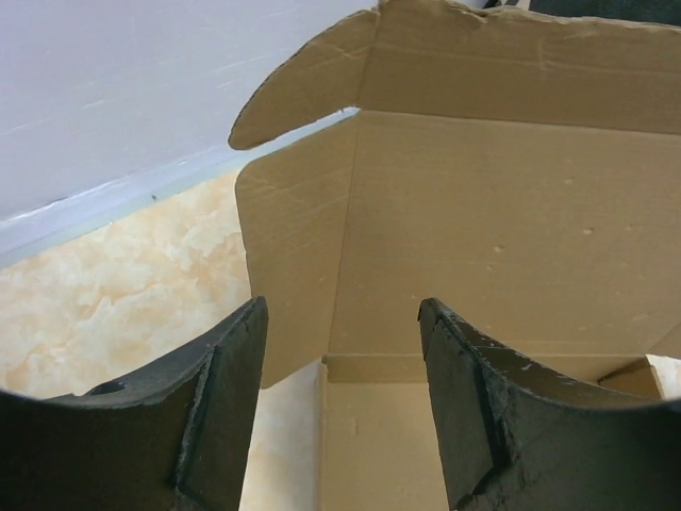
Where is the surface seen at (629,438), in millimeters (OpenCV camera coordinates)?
(31, 20, 45)

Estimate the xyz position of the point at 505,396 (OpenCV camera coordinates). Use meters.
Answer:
(0.028, 0.025, 0.072)

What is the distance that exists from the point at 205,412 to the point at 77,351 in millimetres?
290

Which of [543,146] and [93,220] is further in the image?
[93,220]

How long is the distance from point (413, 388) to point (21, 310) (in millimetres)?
320

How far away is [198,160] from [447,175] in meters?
0.317

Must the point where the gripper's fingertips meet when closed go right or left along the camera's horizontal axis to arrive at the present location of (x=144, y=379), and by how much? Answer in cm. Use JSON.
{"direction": "left", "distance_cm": 4.0}

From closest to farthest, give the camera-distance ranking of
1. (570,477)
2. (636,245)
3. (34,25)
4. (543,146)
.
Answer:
(570,477) < (543,146) < (636,245) < (34,25)

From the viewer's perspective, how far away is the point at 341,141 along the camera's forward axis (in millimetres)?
160

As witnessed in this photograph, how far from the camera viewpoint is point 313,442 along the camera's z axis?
31.9 cm

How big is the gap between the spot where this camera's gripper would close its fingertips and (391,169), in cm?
6.2

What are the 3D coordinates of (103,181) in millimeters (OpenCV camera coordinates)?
(-222, -68, 377)

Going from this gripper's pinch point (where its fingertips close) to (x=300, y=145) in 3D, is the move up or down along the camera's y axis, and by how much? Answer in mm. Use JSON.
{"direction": "up", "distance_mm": 60}

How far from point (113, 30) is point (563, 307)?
351 millimetres

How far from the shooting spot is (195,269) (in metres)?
0.365

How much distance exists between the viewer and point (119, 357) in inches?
12.52

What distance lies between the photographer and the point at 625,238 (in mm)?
211

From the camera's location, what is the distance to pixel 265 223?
0.559 ft

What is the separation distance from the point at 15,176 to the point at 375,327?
30.3 centimetres

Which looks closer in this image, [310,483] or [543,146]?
[543,146]

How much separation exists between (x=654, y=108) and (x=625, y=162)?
0.088ft

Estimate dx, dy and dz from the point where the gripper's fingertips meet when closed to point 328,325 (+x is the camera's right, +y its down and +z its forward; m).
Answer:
(-0.012, 0.023, 0.107)

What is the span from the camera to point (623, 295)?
249mm

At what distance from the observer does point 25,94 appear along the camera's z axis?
11.03 inches

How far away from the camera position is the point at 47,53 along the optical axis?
27.0cm

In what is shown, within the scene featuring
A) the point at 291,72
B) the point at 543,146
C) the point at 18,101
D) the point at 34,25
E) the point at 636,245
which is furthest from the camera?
the point at 18,101

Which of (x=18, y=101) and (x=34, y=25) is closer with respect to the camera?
(x=34, y=25)
